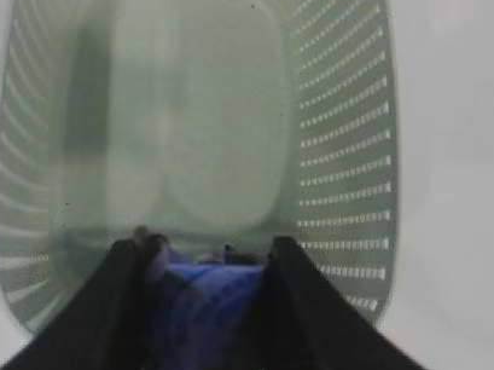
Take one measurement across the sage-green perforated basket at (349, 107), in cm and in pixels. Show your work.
Actual size ≈ 15.7 cm
Opposite edges: (0, 99), (395, 99)
Size in pixels = 395 − 0 = 395 px
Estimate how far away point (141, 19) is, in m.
0.327
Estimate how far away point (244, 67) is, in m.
0.330
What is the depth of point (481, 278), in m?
0.322
